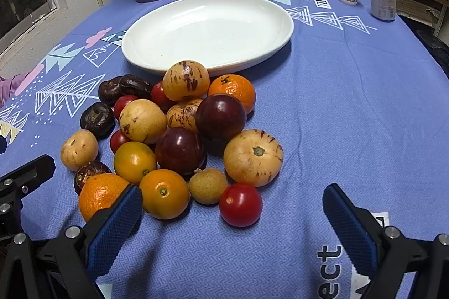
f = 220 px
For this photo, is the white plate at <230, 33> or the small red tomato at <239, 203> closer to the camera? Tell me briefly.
the small red tomato
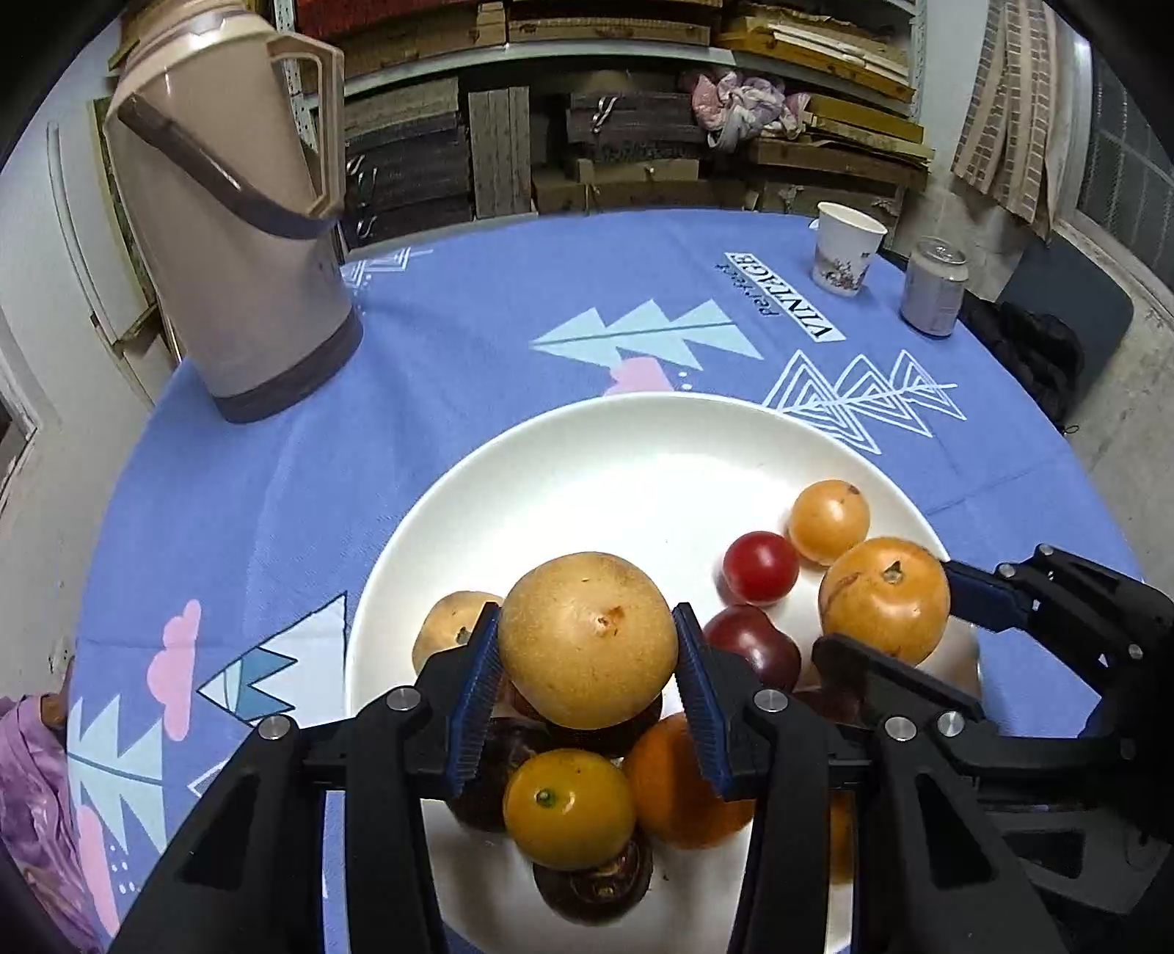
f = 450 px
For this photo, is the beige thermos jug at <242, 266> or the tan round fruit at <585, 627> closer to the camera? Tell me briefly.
the tan round fruit
